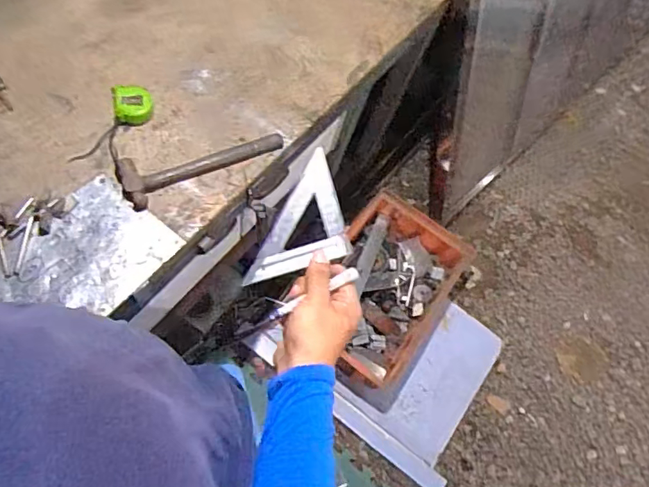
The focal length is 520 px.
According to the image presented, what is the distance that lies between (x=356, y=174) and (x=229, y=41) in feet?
3.309

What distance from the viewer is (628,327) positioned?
185.6 cm

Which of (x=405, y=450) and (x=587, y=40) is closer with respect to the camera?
(x=405, y=450)

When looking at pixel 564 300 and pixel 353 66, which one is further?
pixel 564 300

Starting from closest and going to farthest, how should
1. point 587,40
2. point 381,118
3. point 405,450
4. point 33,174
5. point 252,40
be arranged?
point 33,174 → point 252,40 → point 405,450 → point 381,118 → point 587,40

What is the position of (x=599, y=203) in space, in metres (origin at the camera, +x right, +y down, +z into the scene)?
(1.097, -0.160, 2.064)

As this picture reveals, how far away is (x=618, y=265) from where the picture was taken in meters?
1.957

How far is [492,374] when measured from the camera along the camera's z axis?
5.607 ft

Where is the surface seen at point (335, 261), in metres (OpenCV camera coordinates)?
(0.012, 0.020, 0.579)

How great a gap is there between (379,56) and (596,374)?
134.1 centimetres

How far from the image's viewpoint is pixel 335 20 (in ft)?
3.532

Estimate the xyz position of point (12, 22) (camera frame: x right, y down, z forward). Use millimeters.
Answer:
(-536, -380, 887)

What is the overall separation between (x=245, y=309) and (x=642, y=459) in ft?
4.499

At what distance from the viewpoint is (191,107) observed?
942 millimetres

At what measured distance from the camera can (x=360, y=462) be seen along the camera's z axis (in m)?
1.516

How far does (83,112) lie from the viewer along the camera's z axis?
0.881 m

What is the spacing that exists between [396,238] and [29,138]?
118.6 centimetres

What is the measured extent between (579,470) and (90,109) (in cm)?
168.7

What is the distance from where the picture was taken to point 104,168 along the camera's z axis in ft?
2.815

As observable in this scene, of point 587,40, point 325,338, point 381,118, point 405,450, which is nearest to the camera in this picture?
point 325,338

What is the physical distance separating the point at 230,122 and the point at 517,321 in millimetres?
1304

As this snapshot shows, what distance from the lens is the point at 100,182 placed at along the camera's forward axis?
85.0 cm

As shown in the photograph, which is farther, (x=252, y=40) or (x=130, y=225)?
(x=252, y=40)
